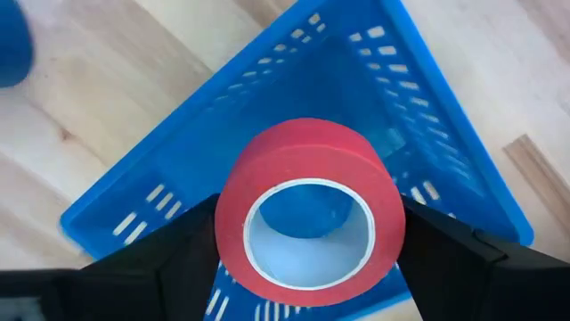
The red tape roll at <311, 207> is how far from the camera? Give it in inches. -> Its depth is about 7.2 inches.
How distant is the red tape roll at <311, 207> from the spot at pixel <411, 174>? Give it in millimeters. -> Roughly 62 millimeters.
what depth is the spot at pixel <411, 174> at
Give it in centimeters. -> It's 15.8 centimeters away.
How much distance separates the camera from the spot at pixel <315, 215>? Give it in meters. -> 0.185 meters from the camera.
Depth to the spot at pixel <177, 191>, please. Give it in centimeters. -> The camera is 18.0 centimeters from the spot at pixel <177, 191>.
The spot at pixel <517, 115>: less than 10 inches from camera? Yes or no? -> Yes.
